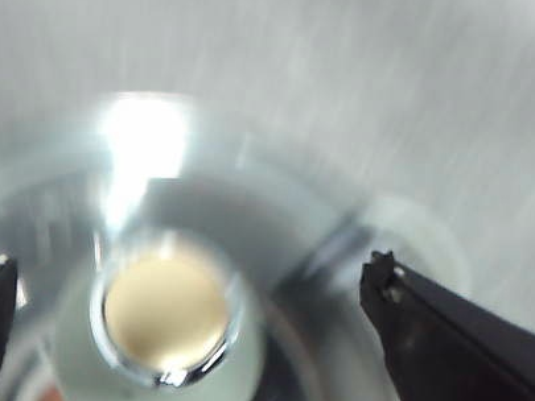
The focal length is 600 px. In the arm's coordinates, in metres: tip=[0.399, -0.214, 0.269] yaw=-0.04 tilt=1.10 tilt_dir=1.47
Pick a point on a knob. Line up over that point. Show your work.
Knob: at (168, 311)
Going straight down, the gripper lands at: (168, 376)
Gap right in the picture ≈ -0.001 m
Gap up in the picture ≈ 0.018 m
Picture right, in the arm's axes = (cos(yaw), sin(yaw)) = (cos(-0.04), sin(-0.04)) = (0.999, -0.040)
Picture up, in the arm's axes = (-sin(yaw), cos(yaw)) = (0.040, 0.999)
Move = gap right * picture right + gap up * picture up = -0.001 * (0.999, -0.040) + 0.018 * (0.040, 0.999) = (0.000, 0.018) m
Goal = tip + move = (0.399, -0.214) + (0.000, 0.018) = (0.399, -0.196) m
Distance to move = sqrt(0.000^2 + 0.018^2) = 0.018 m
Lined up already (within 0.02 m)? 0.018 < 0.02, so yes
